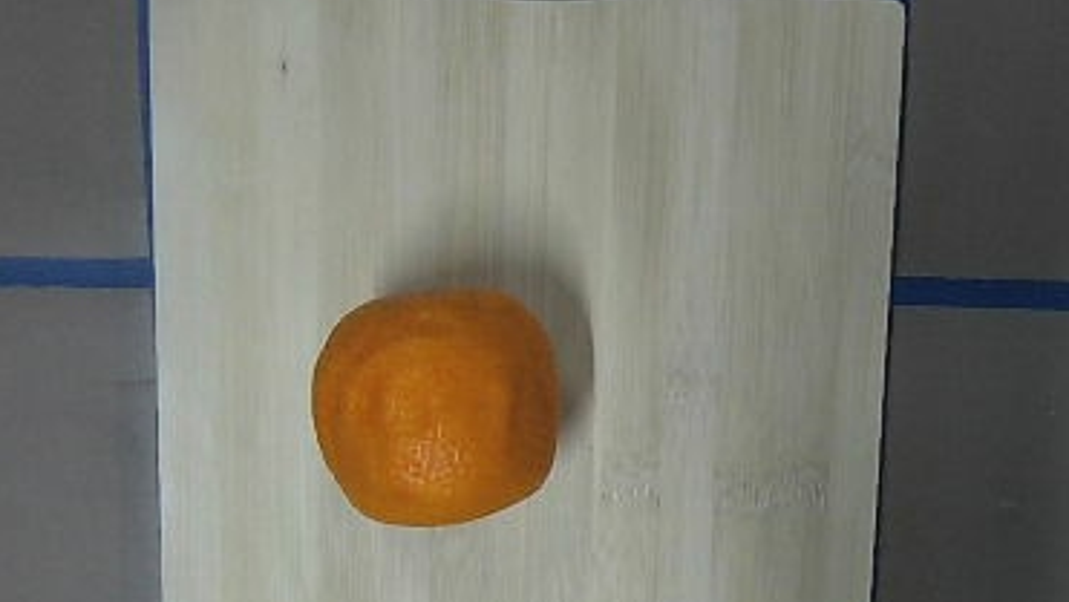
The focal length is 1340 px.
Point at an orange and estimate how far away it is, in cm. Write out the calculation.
Position in the image: (436, 404)
Edges: (312, 407), (563, 407)
Size in the image = 563 - 312 = 251 px
Physical size ≈ 7.4 cm
Depth = focal length × physical size / size in the image = 1340 × 7.4 / 251 = 39.5 cm
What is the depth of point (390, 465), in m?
0.384
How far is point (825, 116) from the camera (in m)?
0.438
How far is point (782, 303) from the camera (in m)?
0.447
